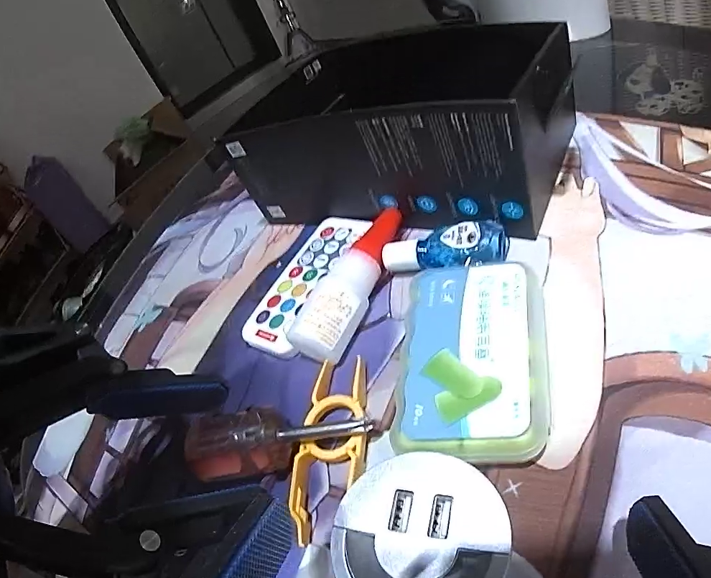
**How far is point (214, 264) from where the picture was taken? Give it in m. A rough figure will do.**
0.30 m.

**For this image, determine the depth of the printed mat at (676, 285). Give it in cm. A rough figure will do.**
15 cm.

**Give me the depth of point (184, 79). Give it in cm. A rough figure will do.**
220 cm.

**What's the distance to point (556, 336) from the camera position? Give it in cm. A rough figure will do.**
16 cm.

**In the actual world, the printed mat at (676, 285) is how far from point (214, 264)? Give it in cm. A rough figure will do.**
27 cm.

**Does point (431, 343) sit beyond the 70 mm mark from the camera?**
Yes.

